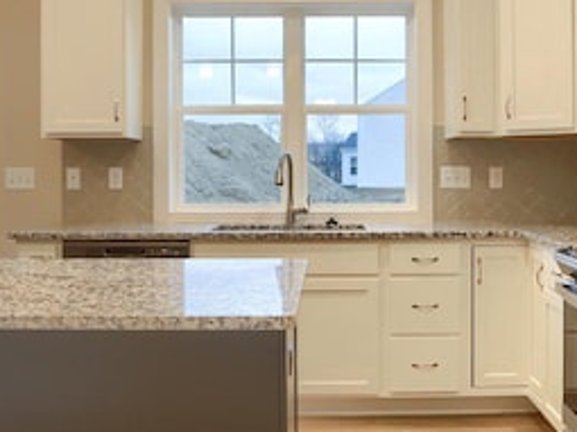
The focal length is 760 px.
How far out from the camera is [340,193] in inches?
165

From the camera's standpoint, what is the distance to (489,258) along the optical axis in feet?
11.3

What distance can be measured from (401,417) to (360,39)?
2026mm

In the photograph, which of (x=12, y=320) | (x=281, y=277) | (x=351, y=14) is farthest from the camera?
(x=351, y=14)

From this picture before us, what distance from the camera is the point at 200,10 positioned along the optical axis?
4.18 m

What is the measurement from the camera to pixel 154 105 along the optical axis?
410 cm

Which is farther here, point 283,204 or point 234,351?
point 283,204

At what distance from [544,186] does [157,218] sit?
6.88 feet

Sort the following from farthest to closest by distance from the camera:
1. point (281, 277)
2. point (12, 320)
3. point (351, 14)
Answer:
point (351, 14) > point (281, 277) > point (12, 320)

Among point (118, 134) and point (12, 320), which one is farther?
point (118, 134)

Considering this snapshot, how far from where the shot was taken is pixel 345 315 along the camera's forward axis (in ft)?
11.5

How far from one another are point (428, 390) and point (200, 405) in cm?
196

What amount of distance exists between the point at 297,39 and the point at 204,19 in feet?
1.74

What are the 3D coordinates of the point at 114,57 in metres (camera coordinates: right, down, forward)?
(-0.85, -0.78, 3.77)

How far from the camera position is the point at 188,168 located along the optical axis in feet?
13.9

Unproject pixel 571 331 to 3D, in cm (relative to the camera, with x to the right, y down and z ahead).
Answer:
(99, 40, 260)

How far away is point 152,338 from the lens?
1784mm

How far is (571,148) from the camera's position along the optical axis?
398cm

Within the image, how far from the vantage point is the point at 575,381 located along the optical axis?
101 inches

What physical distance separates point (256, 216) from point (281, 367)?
248 centimetres

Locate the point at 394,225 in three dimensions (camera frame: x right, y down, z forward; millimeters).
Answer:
(567, 45, 3975)

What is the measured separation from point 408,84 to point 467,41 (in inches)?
20.7

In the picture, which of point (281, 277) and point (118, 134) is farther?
point (118, 134)
